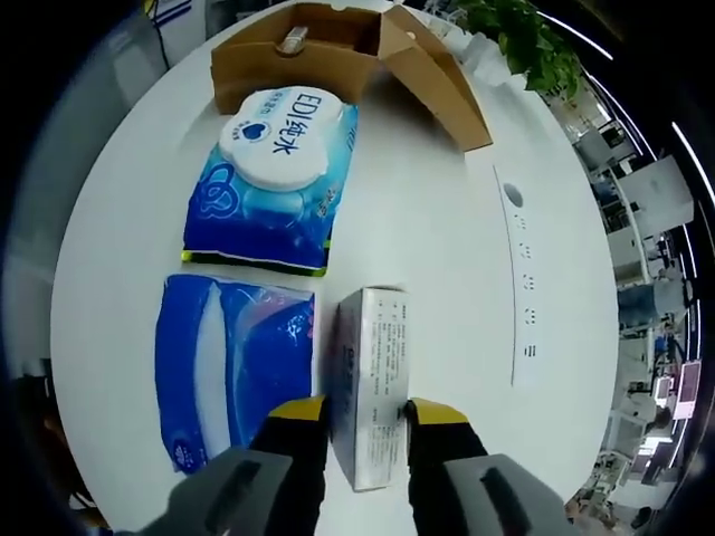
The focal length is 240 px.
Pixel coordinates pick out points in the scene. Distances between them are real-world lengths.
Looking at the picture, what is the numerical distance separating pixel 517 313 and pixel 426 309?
12.8 centimetres

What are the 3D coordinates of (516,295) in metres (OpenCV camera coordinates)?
(0.171, 0.007, 0.233)

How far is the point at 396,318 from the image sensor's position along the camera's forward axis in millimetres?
118

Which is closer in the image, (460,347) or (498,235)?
(460,347)

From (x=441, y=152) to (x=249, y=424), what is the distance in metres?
0.31

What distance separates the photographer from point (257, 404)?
9.6 cm

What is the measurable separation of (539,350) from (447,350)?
0.16 meters

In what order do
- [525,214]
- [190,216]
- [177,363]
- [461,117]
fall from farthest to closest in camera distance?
[525,214] > [461,117] > [190,216] > [177,363]

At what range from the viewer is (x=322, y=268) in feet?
0.53

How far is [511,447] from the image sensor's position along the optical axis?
202 mm

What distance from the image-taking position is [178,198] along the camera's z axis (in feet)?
0.47

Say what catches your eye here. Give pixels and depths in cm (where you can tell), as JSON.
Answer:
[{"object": "small white carton", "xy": [373, 380], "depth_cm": 11.0}, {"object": "worktop", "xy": [447, 223], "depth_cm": 21.7}, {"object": "blue soft pack", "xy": [229, 369], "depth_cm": 9.4}, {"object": "shoe box", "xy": [335, 50]}]

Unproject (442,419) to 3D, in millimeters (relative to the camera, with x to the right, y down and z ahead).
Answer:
(30, 52, 81)

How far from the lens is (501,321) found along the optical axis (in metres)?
0.22

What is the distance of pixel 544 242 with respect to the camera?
0.28m

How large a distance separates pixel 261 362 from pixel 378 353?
58mm

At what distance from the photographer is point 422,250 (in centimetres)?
20.3

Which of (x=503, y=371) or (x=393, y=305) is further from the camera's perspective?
(x=503, y=371)
